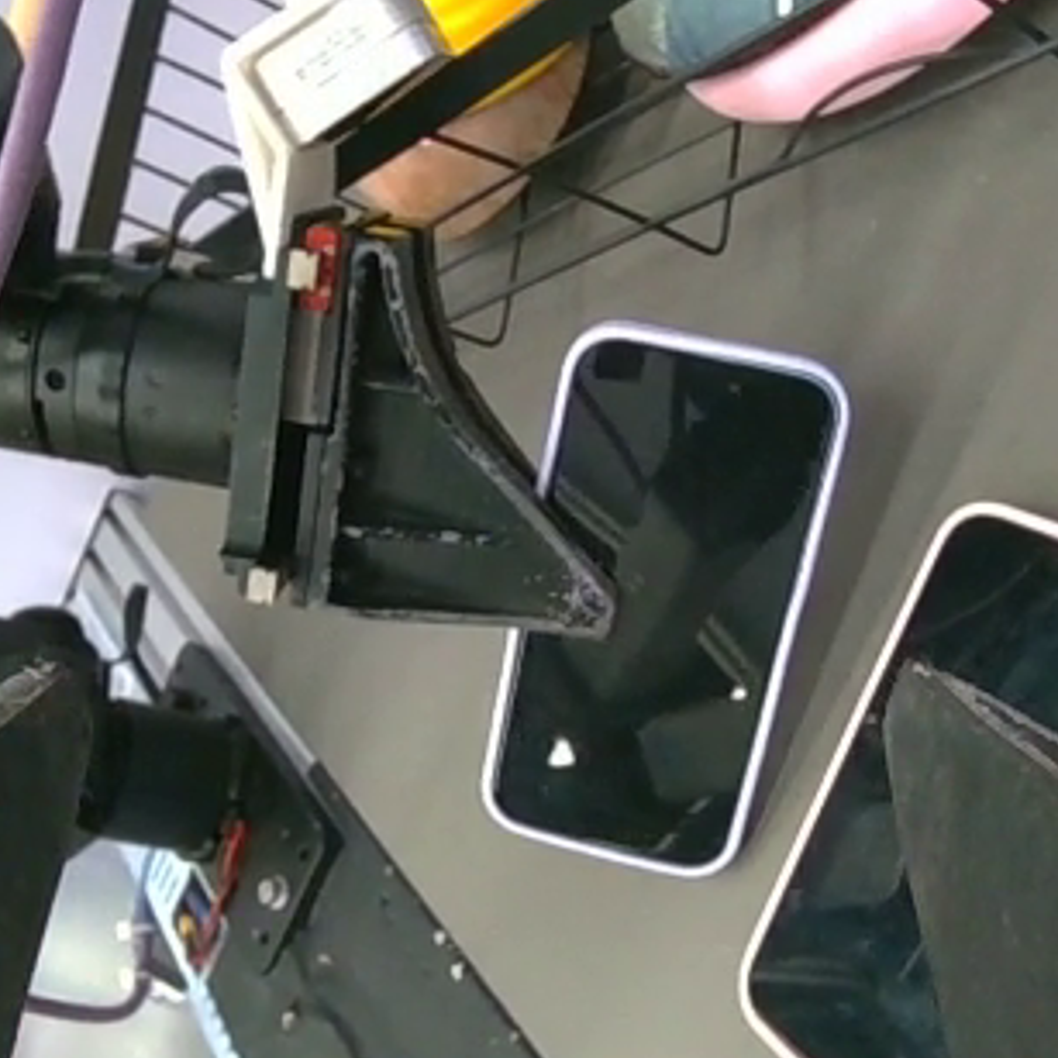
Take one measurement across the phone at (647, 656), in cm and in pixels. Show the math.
Physical size: about 15.3 cm
Endpoints: (604, 855), (717, 344)
Apparent size = sqrt((717 - 604)^2 + (855 - 344)^2) = 523 px
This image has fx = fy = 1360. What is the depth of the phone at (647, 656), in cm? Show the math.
Depth = focal length * physical size / apparent size = 1360 * 15.3 / 523 = 39.8 cm
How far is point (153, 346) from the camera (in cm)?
34.2
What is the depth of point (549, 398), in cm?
52.5
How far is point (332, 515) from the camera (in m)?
0.35
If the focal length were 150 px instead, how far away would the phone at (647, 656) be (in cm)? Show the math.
Depth = focal length * physical size / apparent size = 150 * 15.3 / 523 = 4.4 cm
